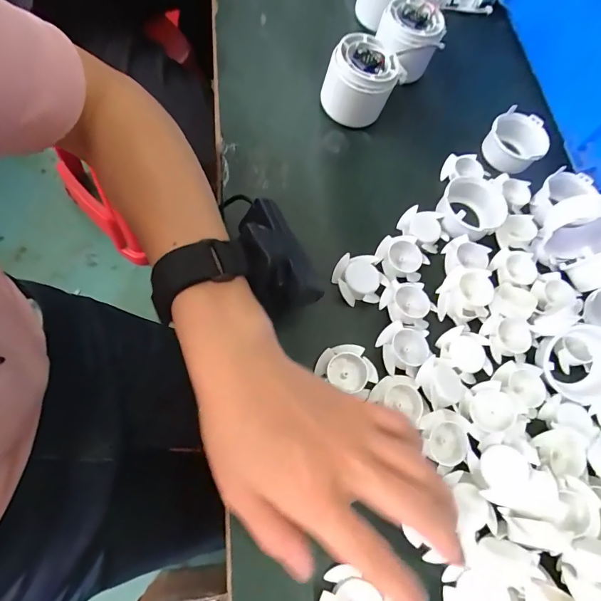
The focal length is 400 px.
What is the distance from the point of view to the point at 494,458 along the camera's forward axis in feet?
0.82

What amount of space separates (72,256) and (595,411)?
1.13 metres

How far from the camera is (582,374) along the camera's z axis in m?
0.30

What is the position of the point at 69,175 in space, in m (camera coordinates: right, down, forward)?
(-0.535, -0.289, 0.917)

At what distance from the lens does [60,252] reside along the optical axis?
1.04 meters

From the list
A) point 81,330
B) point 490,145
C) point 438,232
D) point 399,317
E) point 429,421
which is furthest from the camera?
point 81,330

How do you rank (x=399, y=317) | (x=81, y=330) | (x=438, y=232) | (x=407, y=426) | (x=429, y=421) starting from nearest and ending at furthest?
(x=407, y=426) → (x=429, y=421) → (x=399, y=317) → (x=438, y=232) → (x=81, y=330)

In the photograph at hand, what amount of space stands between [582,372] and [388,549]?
8.49 inches

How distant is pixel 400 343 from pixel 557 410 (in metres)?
0.12

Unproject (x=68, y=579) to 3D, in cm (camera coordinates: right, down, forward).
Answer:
(-21.7, 26.1, 37.0)

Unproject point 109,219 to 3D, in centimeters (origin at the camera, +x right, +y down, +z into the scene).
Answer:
(-44.5, -18.8, 92.2)

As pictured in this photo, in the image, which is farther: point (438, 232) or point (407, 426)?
point (438, 232)

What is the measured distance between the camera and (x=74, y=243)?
1.05m

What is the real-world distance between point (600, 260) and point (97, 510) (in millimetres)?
492

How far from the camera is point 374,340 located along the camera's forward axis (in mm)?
292

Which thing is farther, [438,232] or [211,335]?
[438,232]

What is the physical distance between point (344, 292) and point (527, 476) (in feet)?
0.54

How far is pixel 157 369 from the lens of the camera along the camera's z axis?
1.459 feet

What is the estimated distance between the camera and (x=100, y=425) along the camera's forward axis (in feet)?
1.31

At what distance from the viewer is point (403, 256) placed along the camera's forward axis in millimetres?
318

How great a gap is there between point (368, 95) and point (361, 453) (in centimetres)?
28.1

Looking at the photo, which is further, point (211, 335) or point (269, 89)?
point (269, 89)

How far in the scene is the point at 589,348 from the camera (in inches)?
11.82
